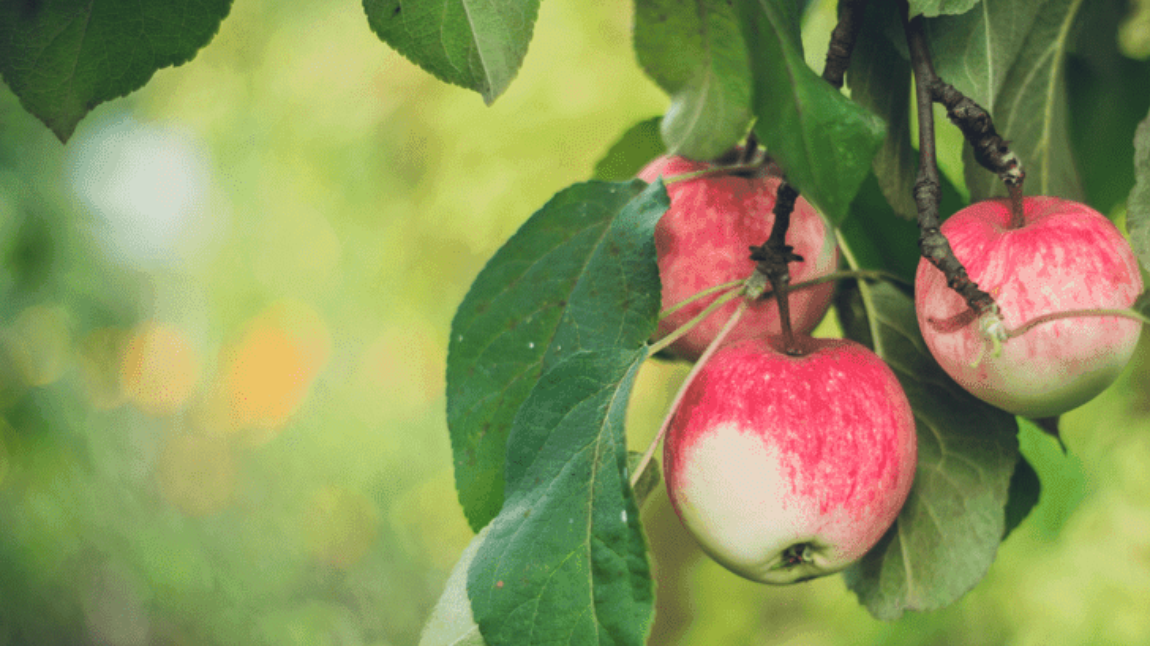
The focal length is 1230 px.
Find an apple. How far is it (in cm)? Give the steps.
Location: (789, 457)
Edge pixels: (687, 523), (899, 387)
Apparent span = √((899 − 687)² + (523 − 387)²) = 252 px
True span ≈ 6.4 cm
Depth = focal length × true span / apparent span = 1230 × 6.4 / 252 = 31.2 cm
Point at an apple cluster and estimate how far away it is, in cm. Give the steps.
Location: (834, 398)
Edge pixels: (664, 436), (1133, 261)
Apparent span = √((1133 − 664)² + (436 − 261)²) = 501 px
True span ≈ 12.7 cm
Depth = focal length × true span / apparent span = 1230 × 12.7 / 501 = 31.2 cm
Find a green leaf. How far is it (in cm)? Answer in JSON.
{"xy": [574, 567], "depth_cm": 27.7}
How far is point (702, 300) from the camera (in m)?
0.352
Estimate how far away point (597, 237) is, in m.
0.333
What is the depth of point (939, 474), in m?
0.346
